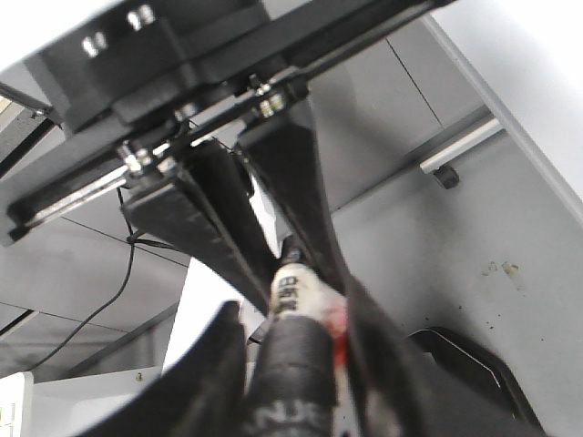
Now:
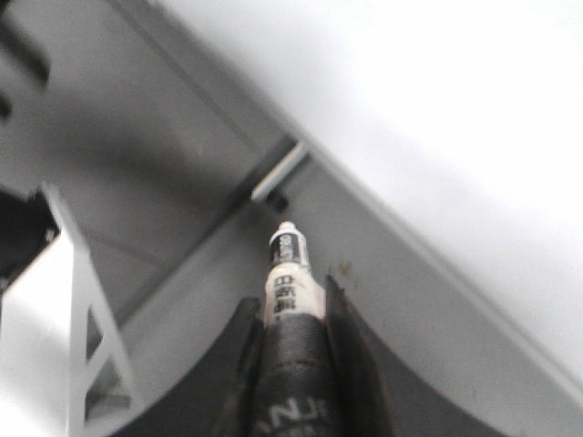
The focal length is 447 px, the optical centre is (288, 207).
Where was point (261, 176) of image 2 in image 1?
[436, 146]
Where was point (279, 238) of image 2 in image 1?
moved
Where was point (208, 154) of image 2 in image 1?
[387, 114]
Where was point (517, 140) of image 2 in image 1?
out of view
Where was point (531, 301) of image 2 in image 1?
out of view
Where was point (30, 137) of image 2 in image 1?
hidden
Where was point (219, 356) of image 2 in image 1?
on the gripper
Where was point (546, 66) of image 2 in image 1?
out of view
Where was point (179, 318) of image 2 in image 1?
hidden
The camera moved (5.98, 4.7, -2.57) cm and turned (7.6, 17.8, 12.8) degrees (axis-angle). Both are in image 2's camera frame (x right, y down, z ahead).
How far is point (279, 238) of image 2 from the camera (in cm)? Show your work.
In image 1: it moved, so can't triangulate
Estimated depth ≈ 15.5 cm
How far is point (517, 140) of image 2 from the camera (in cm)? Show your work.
In image 1: out of view, so can't triangulate
Estimated depth ≈ 27.2 cm
